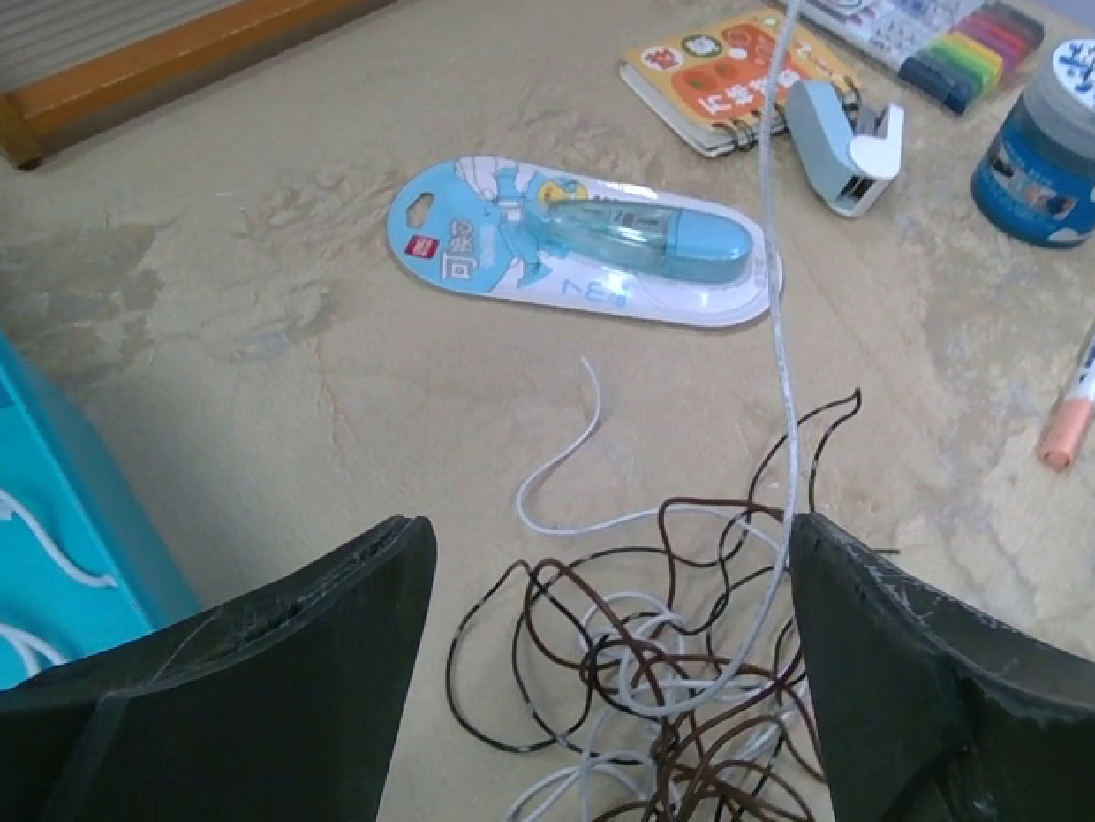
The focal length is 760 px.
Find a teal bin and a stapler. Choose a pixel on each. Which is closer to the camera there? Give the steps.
Teal bin: at (0, 458), depth ≈ 24.5 cm
Stapler: at (848, 151), depth ≈ 33.6 cm
Comparison: 24.5 < 33.6
Closer to the camera: teal bin
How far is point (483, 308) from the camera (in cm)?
30.4
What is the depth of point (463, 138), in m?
0.354
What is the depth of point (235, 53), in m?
0.349
